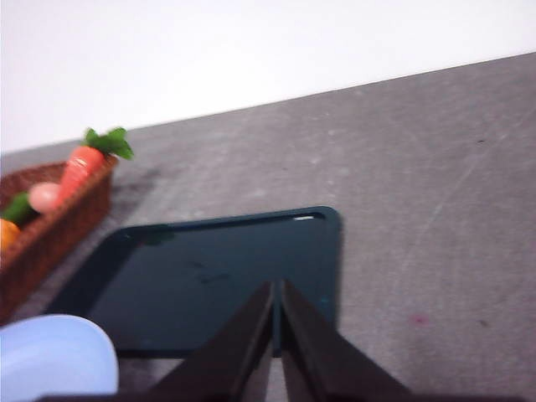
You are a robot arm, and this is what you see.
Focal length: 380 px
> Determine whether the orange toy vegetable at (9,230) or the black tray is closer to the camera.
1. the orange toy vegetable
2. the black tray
2
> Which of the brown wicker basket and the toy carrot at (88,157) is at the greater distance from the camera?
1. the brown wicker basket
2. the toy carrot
2
